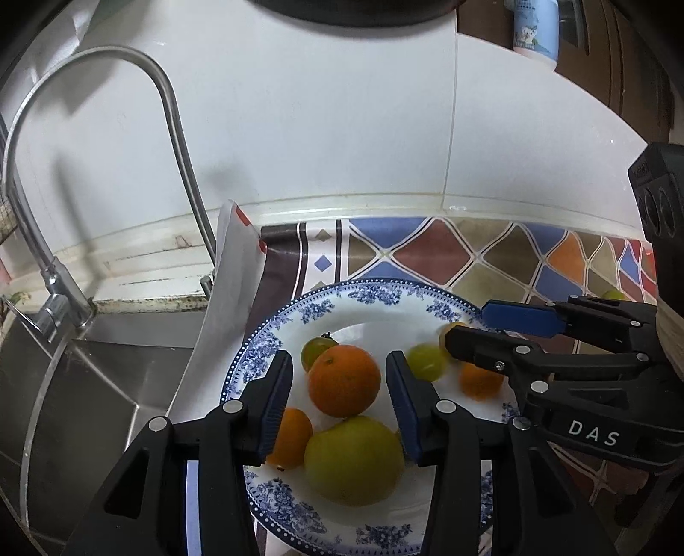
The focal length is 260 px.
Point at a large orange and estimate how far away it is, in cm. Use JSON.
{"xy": [344, 380], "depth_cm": 11.8}
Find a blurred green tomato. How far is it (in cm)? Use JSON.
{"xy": [425, 362], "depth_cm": 16.6}
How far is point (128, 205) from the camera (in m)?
0.241
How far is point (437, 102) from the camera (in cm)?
19.1
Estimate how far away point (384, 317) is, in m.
0.212
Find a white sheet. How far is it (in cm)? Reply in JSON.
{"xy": [226, 299], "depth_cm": 18.6}
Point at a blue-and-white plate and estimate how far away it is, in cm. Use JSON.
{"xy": [367, 294], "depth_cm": 22.5}
